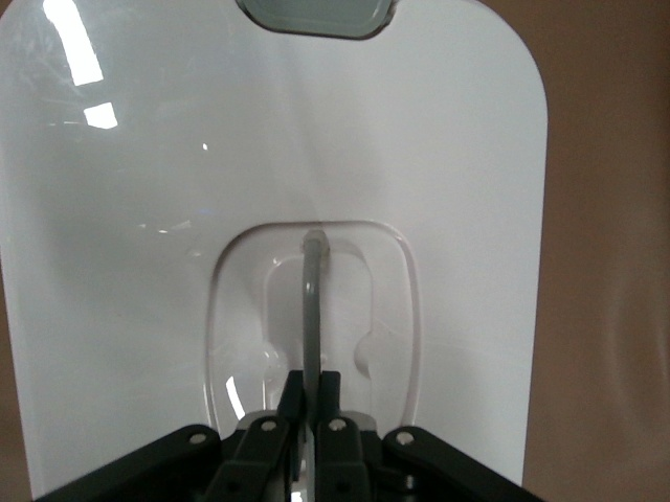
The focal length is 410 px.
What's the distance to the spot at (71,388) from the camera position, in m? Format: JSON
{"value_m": 0.157}

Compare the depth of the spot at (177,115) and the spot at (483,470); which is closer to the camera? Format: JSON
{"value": "spot at (483,470)"}

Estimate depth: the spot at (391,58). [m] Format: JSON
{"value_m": 0.169}

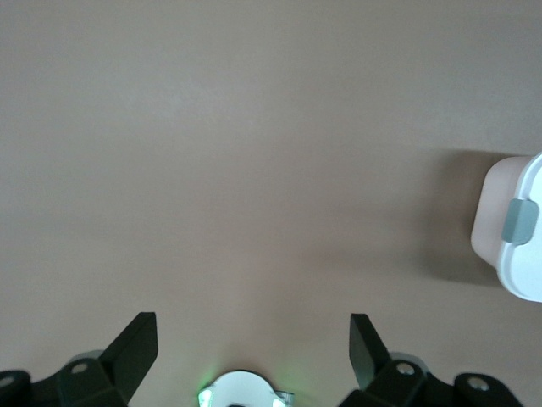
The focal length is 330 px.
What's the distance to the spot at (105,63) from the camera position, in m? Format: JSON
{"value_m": 0.607}

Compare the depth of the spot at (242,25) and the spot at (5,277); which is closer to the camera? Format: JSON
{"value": "spot at (242,25)"}

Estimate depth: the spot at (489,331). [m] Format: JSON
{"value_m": 0.665}

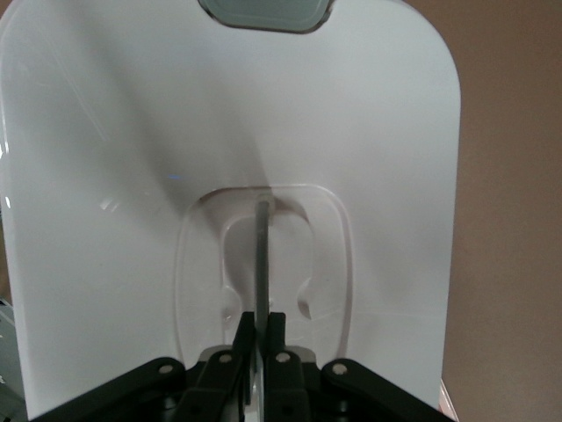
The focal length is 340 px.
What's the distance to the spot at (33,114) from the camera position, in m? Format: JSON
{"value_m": 0.144}

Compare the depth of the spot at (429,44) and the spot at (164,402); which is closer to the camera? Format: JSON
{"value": "spot at (164,402)"}

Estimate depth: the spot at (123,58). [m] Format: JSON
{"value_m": 0.149}

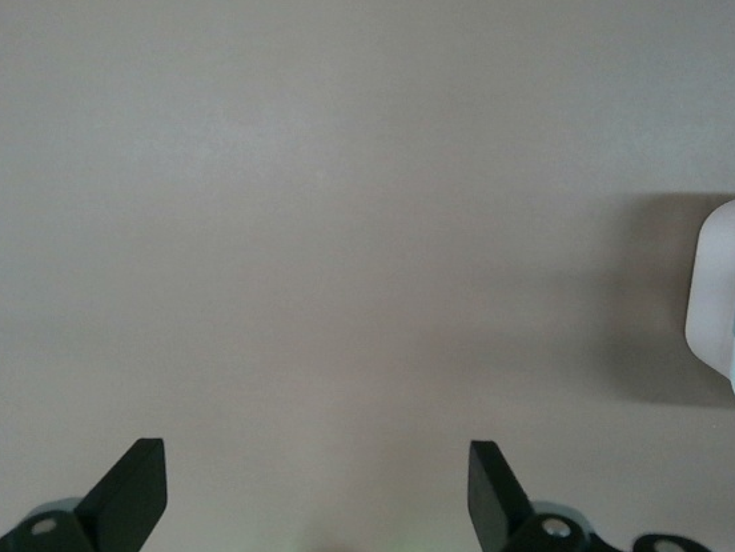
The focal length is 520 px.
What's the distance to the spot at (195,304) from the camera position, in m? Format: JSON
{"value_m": 0.652}

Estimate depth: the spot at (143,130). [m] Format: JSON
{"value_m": 0.620}

